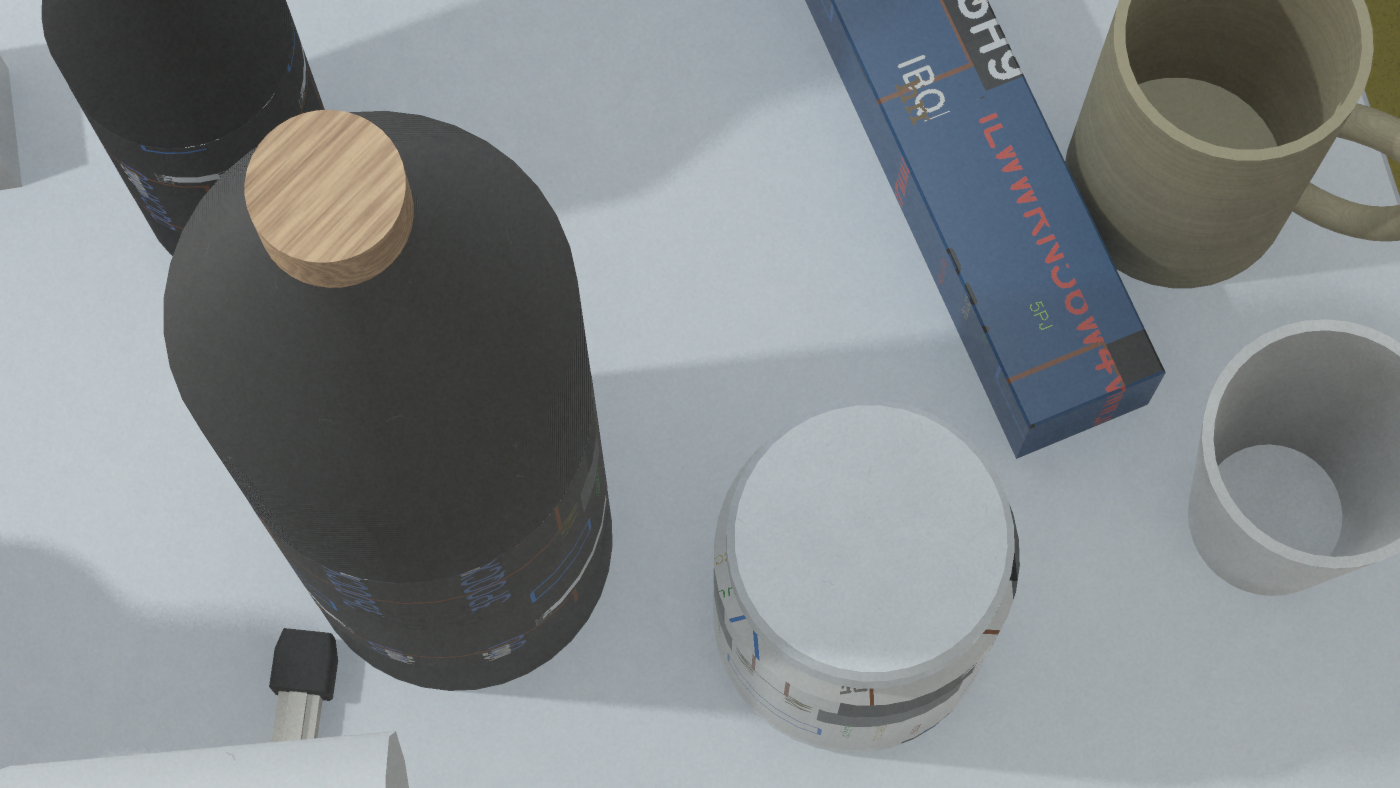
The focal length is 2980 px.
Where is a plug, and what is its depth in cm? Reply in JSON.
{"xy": [302, 681], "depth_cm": 83.1}
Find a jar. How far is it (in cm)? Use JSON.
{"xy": [862, 574], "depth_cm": 74.1}
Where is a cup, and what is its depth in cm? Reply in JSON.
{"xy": [1300, 459], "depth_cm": 85.6}
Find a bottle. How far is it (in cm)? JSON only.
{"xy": [401, 389], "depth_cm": 59.5}
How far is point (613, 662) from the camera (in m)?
0.846
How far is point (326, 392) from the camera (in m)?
0.593
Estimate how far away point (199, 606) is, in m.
0.850
